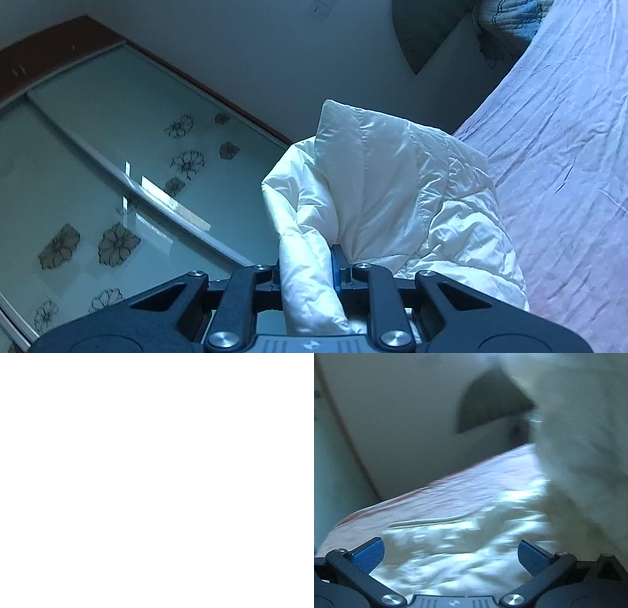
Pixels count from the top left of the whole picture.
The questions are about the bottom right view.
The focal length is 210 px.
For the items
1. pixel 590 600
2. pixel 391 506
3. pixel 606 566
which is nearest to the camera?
pixel 590 600

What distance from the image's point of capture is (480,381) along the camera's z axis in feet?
4.177

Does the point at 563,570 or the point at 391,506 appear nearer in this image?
the point at 563,570

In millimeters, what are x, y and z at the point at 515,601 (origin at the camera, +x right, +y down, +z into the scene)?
(16, 40, 60)

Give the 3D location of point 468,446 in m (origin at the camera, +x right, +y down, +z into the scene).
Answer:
(-0.013, -0.239, 1.425)

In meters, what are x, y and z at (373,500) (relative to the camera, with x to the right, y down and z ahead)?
(-0.714, 0.141, 1.407)

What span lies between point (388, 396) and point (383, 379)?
0.131m

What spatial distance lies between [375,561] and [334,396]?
61.14 inches

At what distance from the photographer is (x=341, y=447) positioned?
1195mm

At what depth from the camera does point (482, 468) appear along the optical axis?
0.577 meters

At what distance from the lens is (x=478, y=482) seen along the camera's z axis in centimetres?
50.2

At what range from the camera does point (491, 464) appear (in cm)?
57.9

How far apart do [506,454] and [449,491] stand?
217 millimetres

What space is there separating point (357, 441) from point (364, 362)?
58.7cm

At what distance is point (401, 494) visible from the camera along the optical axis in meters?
1.484

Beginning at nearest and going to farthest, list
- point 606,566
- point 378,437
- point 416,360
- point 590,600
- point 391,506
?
point 590,600, point 606,566, point 391,506, point 416,360, point 378,437

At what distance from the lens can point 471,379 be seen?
128.0cm

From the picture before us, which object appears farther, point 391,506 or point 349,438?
point 349,438

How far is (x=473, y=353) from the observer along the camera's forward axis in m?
1.225

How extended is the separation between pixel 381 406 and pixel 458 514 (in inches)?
46.86

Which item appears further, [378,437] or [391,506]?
[378,437]

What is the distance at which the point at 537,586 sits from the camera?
2.66 inches

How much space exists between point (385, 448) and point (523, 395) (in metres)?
1.029
